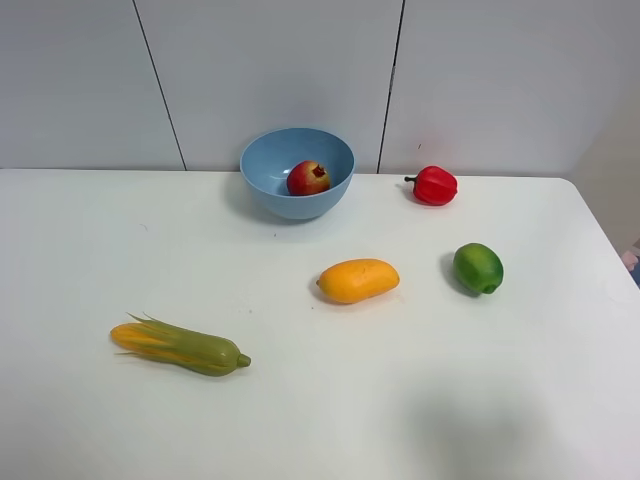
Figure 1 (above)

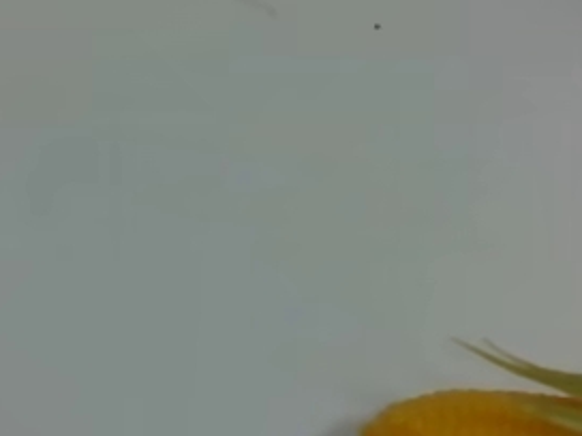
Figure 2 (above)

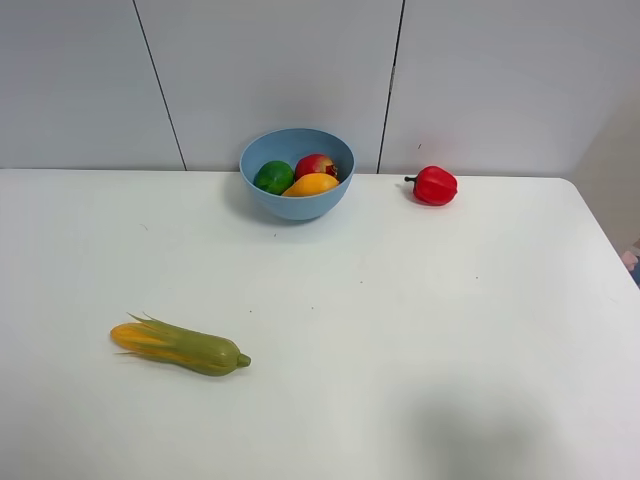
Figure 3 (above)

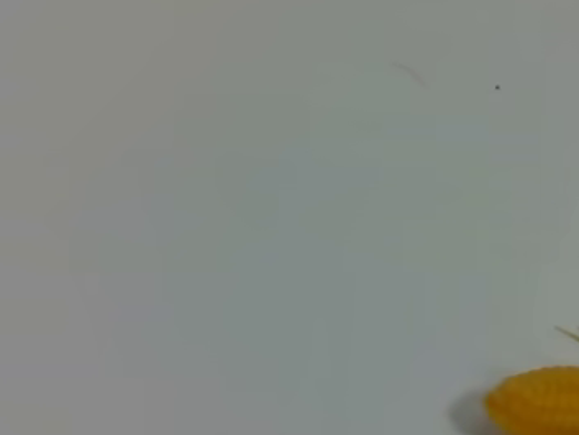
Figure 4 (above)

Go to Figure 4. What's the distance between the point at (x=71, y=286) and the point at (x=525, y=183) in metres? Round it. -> 0.24
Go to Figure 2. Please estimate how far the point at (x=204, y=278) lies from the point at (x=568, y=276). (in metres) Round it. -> 0.14
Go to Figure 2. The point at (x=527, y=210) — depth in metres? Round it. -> 0.51
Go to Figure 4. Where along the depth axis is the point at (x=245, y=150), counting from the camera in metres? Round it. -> 0.55
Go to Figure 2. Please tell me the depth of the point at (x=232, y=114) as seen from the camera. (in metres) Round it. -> 0.54
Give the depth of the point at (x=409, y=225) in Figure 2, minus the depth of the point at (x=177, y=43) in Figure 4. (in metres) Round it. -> -0.10
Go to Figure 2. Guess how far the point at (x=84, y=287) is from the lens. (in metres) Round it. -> 0.48
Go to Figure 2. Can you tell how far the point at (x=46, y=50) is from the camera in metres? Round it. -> 0.56
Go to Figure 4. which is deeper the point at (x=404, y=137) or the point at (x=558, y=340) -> point at (x=404, y=137)
